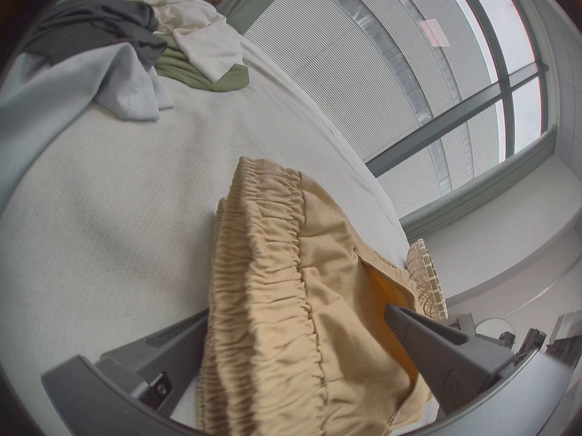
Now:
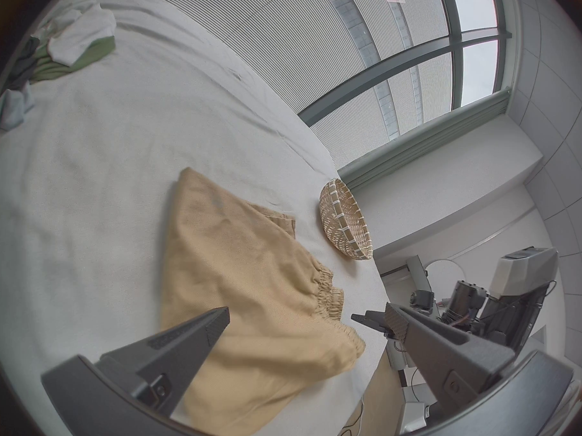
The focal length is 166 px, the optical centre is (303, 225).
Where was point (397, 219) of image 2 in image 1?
[453, 273]
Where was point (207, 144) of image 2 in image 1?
[348, 208]
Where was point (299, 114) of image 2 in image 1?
[366, 164]
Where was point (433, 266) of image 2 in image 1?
[484, 324]
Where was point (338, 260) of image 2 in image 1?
hidden
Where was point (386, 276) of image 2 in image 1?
hidden
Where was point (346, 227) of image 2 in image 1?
[436, 290]
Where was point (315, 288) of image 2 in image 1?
hidden
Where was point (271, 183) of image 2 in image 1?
[383, 245]
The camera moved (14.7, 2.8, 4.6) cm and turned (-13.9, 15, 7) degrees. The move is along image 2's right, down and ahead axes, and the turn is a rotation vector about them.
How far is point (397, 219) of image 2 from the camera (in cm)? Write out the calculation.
In image 1: (453, 273)
Lens distortion: too large to triangulate
Estimated depth ≈ 168.0 cm
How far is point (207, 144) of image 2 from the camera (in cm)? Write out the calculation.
In image 1: (348, 208)
Lens distortion: too large to triangulate
Estimated depth ≈ 22.3 cm
